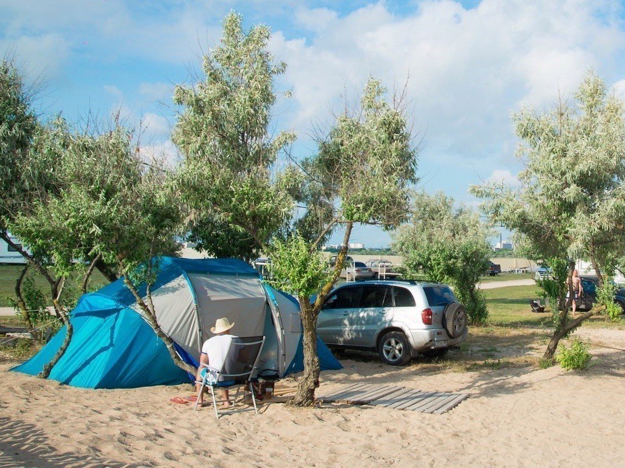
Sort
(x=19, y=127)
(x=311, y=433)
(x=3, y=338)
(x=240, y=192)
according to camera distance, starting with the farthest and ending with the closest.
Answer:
(x=3, y=338), (x=19, y=127), (x=240, y=192), (x=311, y=433)

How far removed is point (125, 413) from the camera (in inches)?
271

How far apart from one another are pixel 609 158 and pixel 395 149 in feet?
13.0

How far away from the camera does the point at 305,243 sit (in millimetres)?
7394

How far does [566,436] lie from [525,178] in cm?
515

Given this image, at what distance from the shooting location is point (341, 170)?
9440 mm

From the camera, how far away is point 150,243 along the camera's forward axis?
8377mm

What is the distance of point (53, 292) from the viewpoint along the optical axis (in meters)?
10.3

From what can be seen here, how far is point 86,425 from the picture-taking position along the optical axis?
6.21 metres

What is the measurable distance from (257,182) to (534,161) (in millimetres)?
5145

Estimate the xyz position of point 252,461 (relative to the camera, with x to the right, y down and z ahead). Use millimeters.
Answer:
(-559, 2114, 5645)

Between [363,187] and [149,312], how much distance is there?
3.32m

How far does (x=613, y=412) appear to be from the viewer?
8.00 metres

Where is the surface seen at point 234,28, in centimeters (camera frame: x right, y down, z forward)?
(-121, -320, 948)

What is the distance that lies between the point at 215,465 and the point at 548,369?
705 cm

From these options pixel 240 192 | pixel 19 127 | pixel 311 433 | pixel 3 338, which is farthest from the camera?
pixel 3 338

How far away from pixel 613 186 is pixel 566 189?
102cm

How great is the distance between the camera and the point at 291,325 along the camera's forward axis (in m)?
10.1

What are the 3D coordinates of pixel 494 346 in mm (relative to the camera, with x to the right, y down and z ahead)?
(4097, 2532, 13713)

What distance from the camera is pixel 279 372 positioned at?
375 inches

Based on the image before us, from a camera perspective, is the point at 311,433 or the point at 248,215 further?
the point at 248,215

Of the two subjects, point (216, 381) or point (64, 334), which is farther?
point (64, 334)

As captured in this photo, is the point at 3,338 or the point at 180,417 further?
the point at 3,338
